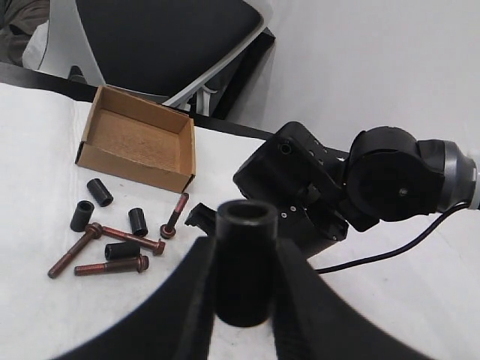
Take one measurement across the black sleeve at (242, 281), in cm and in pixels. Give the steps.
Actual size ~ 3.7 cm
Edge pixels: (240, 327), (248, 200)
Size in pixels = sqrt((248 - 240)**2 + (327 - 200)**2) = 127 px
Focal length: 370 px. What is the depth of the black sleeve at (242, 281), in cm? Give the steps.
Depth = focal length * actual size / size in pixels = 370 * 3.7 / 127 = 10.8 cm
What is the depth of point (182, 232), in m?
0.480
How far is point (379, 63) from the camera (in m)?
1.042
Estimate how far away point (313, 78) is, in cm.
130.0
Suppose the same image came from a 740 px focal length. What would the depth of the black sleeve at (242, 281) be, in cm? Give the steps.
Depth = focal length * actual size / size in pixels = 740 * 3.7 / 127 = 21.6 cm
